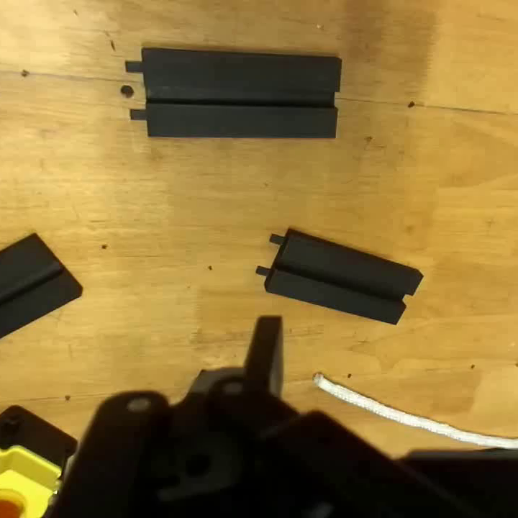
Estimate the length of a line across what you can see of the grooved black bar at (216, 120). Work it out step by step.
Actual size: about 15.3 cm
Opposite edges: (147, 119), (336, 124)
Size in the image = sqrt((336 - 147)^2 + (124 - 119)^2) = 189 px
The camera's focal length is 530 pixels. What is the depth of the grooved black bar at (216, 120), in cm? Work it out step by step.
Depth = focal length * actual size / size in the image = 530 * 15.3 / 189 = 42.9 cm
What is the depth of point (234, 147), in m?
0.44
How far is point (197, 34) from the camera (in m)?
0.40
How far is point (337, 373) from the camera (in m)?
0.59
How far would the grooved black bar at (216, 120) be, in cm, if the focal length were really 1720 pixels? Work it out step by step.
Depth = focal length * actual size / size in the image = 1720 * 15.3 / 189 = 139.2 cm
